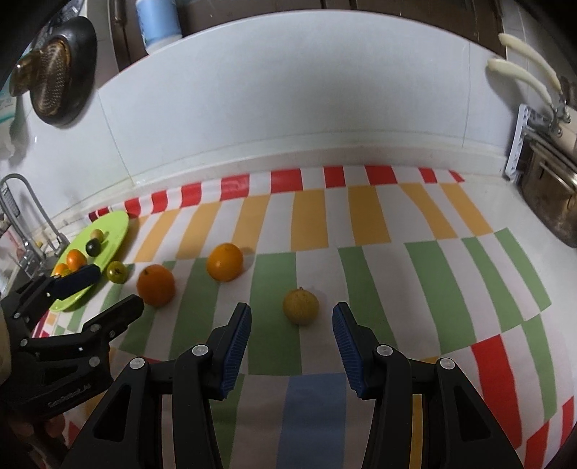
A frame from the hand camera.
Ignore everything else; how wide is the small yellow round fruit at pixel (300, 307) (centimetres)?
2.7 cm

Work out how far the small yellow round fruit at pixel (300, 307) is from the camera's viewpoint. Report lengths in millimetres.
148 mm

